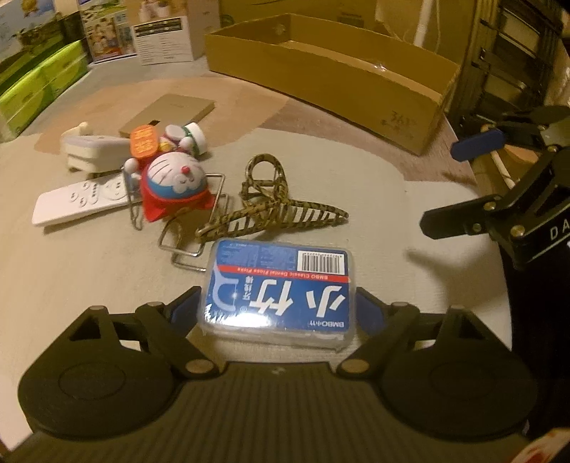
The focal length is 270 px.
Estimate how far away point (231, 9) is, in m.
0.406
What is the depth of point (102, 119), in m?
0.294
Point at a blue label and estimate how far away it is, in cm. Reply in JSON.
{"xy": [262, 285], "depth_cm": 13.7}
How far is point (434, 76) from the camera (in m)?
0.322
